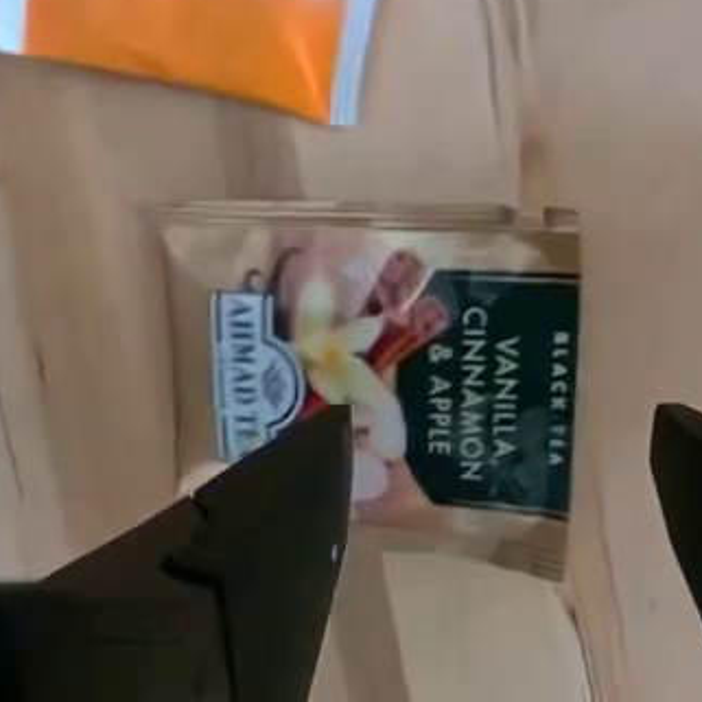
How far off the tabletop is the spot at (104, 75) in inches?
It's 0.0 in up.

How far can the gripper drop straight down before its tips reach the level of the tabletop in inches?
The drop is 0.6 in.

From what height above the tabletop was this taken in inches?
It's 4.8 in up.

